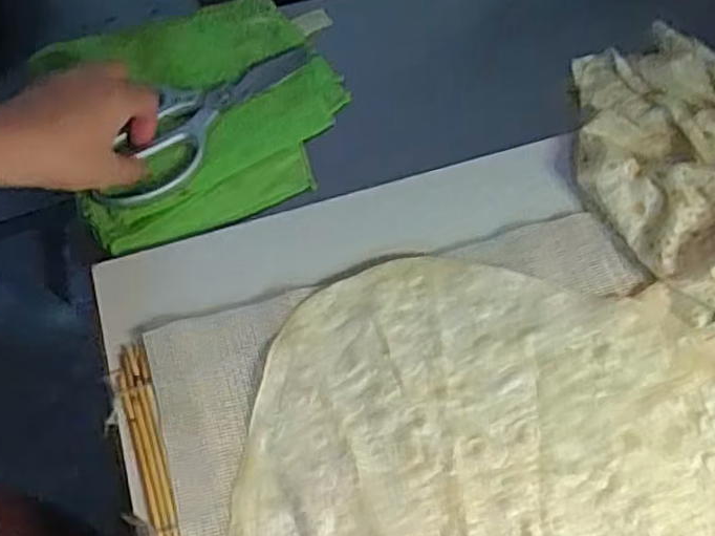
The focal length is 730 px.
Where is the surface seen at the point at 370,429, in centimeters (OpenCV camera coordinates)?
(0.8, 10.3, 46.8)

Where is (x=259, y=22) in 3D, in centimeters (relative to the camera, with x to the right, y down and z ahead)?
(-8.4, -21.0, 62.6)

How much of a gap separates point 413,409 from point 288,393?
3.19 inches

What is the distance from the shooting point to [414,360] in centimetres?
48.7

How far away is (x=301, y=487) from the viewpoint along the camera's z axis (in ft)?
1.483

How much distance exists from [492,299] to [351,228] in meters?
0.112

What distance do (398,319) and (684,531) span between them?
216 mm

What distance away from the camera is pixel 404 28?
741mm

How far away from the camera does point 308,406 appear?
47.4 cm

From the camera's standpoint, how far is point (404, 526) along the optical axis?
44.4 cm

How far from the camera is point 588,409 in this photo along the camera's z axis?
472 millimetres

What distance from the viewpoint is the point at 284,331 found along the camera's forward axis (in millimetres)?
492

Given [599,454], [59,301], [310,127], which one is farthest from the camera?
[59,301]

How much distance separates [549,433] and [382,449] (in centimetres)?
10.7

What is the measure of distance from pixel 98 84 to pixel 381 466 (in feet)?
1.049

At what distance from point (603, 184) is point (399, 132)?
37.7 cm

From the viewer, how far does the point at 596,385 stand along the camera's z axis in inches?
18.82

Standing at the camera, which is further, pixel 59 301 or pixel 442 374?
pixel 59 301

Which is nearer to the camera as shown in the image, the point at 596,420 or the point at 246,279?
the point at 596,420

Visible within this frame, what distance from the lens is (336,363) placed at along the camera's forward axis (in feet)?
1.600

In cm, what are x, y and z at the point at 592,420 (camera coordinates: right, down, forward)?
(15.0, 9.7, 46.9)

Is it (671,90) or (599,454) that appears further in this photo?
(671,90)

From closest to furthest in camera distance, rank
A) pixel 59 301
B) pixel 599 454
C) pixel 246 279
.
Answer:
pixel 599 454 → pixel 246 279 → pixel 59 301
